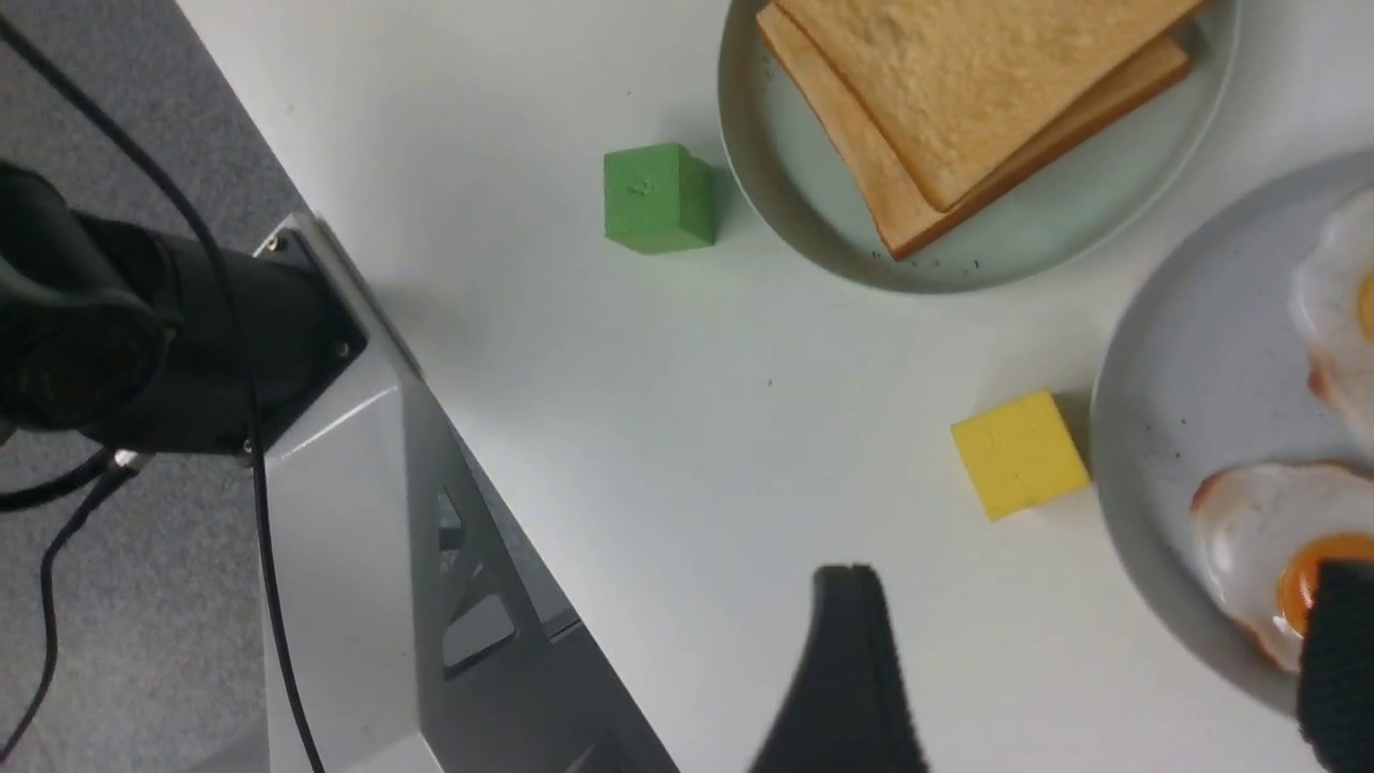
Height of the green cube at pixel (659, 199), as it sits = 1.5 inches.
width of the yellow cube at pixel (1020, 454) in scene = 1.4 inches.
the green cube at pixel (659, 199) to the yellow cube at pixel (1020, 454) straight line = 6.7 inches.
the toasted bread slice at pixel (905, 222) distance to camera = 14.3 inches.
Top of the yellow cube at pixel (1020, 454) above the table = 1.4 inches.
